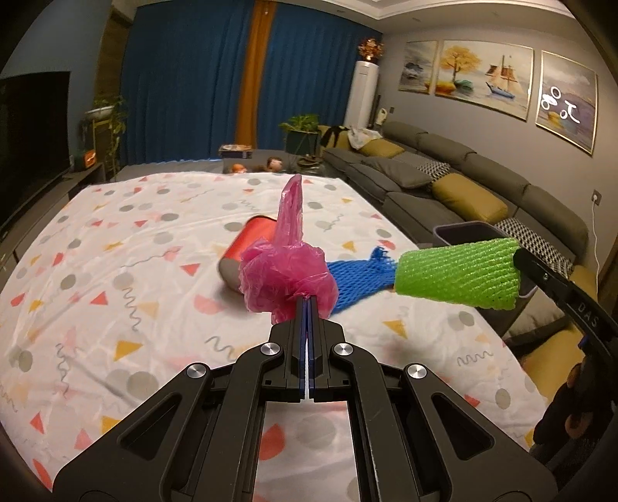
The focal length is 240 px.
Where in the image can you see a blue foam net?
[359, 278]

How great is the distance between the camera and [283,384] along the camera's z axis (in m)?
0.066

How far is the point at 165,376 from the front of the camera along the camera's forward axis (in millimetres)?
156

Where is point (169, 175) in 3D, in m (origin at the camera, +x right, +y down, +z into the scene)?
(-0.356, -0.183, 0.520)

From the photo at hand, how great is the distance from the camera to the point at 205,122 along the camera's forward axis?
2578mm

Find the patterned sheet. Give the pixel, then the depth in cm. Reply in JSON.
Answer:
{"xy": [116, 239], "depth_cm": 28.7}

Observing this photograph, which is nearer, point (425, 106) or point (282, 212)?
point (282, 212)

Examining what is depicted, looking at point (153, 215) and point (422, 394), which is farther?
point (153, 215)

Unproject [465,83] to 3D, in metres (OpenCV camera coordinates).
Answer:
(1.632, -1.669, 1.551)

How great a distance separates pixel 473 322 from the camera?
0.269m

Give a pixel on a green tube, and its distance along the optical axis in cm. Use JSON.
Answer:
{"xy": [460, 272], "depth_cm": 16.2}

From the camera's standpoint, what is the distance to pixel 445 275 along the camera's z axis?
0.560 ft

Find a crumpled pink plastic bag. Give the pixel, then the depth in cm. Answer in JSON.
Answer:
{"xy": [284, 276], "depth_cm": 11.9}

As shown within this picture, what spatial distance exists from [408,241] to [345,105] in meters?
3.384

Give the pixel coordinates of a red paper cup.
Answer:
(251, 241)

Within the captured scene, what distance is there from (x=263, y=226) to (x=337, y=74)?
352.6 centimetres

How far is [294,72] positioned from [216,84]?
3.434 ft

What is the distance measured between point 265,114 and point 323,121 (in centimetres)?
86.8

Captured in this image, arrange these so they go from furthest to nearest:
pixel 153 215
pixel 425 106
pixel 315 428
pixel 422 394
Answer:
pixel 425 106
pixel 153 215
pixel 315 428
pixel 422 394

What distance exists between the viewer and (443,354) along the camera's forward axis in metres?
0.221

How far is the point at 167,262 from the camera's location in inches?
10.85

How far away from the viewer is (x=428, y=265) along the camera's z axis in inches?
7.31
